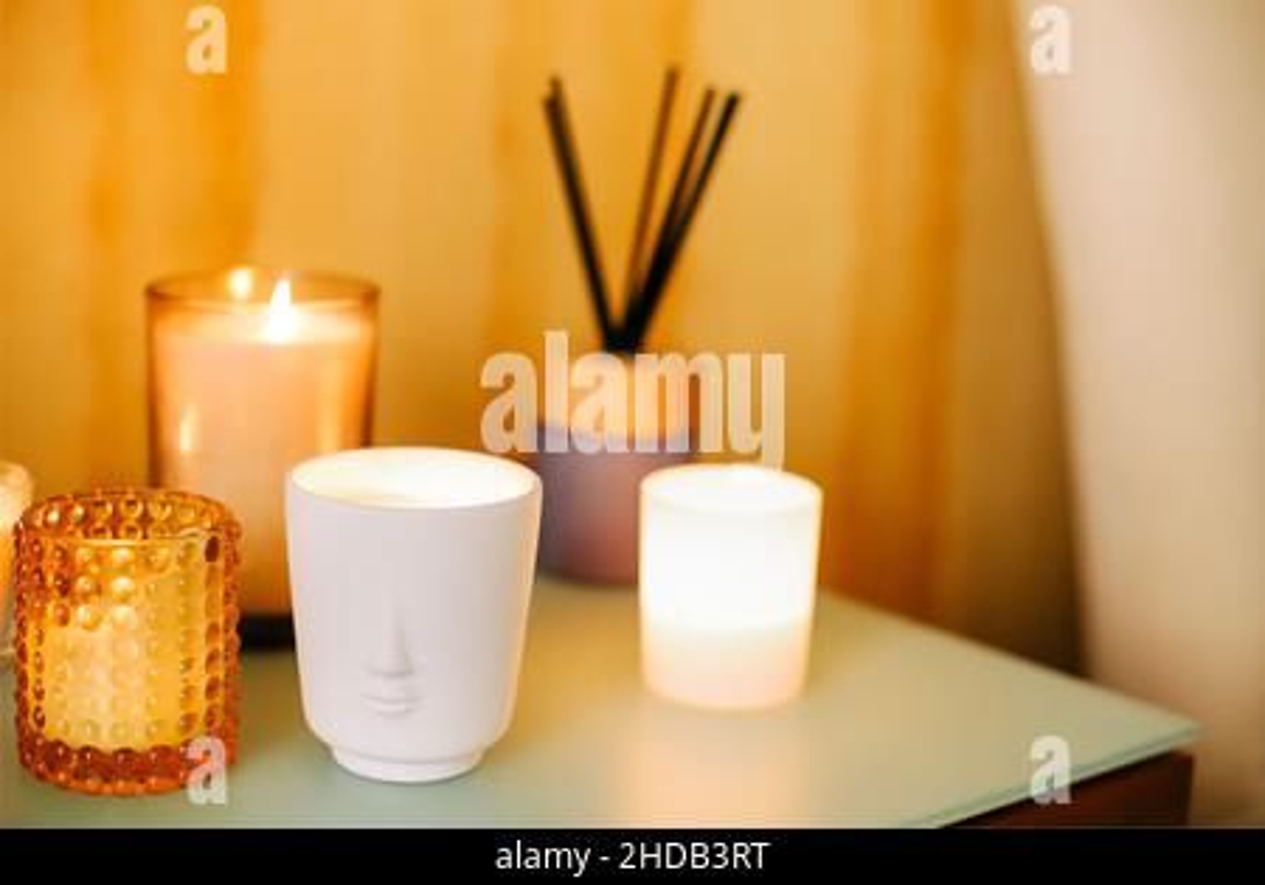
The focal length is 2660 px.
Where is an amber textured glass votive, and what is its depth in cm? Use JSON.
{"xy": [125, 639], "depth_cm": 88.6}
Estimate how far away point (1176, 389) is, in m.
1.099
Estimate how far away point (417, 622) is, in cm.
88.7
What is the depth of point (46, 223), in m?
1.054
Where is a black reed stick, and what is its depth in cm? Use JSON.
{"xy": [580, 206], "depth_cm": 108.4}
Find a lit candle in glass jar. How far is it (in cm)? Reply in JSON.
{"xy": [257, 397], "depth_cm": 98.5}
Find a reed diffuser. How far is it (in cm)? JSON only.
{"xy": [625, 327], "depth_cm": 110.3}
